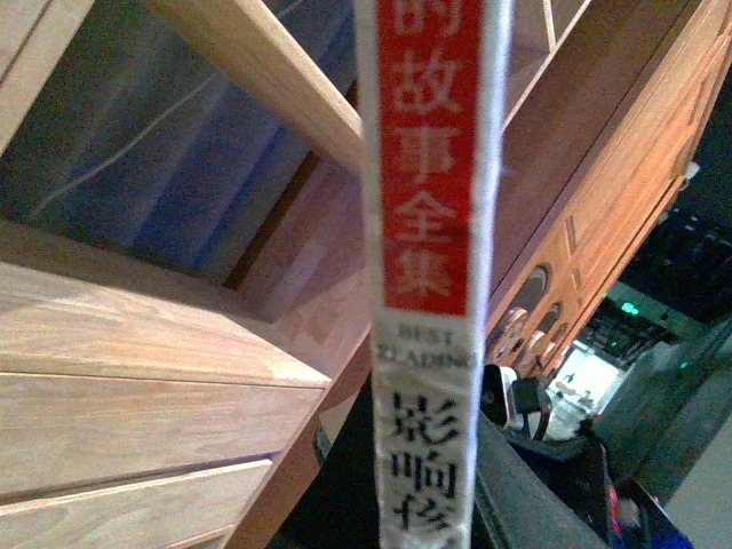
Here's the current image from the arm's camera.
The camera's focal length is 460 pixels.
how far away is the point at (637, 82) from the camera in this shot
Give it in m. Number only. 0.778
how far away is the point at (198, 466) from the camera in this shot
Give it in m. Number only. 0.606
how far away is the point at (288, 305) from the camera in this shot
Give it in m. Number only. 0.829
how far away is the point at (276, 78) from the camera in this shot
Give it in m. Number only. 0.482
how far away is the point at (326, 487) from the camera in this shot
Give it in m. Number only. 0.063
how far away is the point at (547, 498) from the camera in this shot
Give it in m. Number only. 0.063
